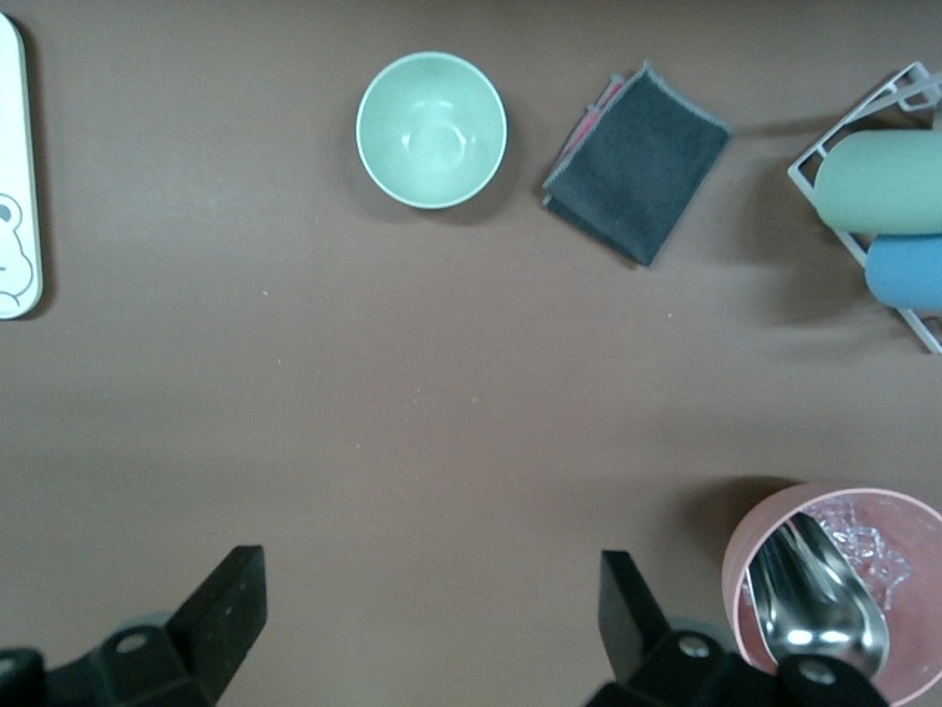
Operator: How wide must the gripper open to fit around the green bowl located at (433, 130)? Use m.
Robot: about 0.122 metres
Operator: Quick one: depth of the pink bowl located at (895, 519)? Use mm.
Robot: about 501 millimetres
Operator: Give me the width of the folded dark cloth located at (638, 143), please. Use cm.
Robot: about 12.0 centimetres
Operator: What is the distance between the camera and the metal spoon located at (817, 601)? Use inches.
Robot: about 19.1 inches
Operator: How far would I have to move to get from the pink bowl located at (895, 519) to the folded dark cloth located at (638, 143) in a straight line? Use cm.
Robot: about 40.3 centimetres
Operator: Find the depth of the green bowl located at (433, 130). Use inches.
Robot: about 19.5 inches
